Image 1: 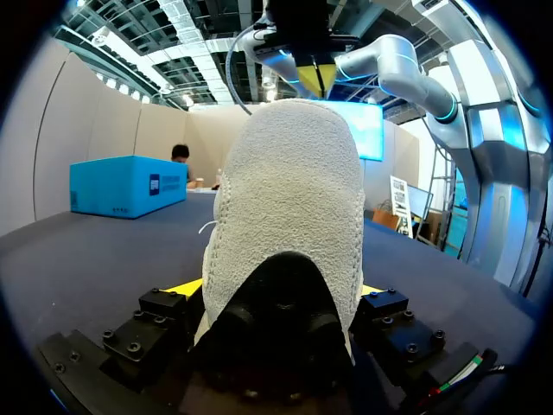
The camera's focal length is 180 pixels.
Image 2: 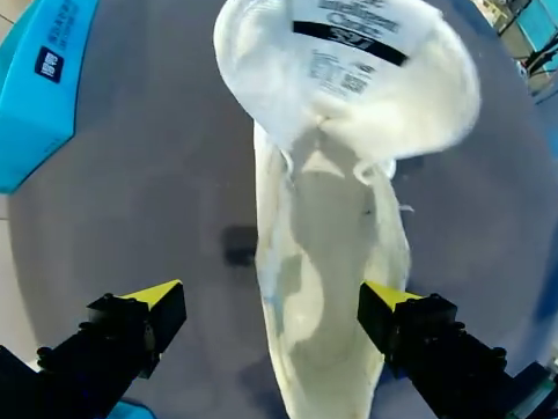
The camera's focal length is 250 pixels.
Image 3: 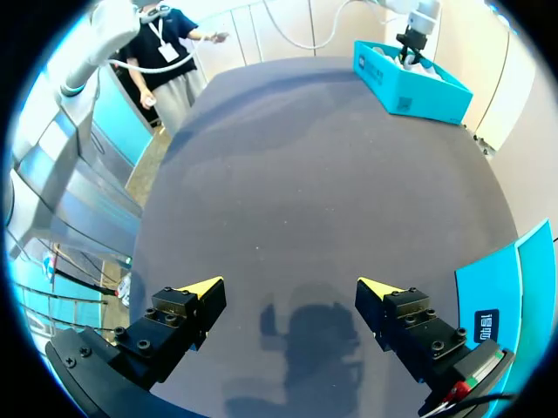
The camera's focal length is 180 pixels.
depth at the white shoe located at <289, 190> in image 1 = 7 centimeters
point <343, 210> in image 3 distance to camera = 29 centimeters
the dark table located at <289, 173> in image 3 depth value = 33 centimeters
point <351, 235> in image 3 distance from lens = 27 centimeters
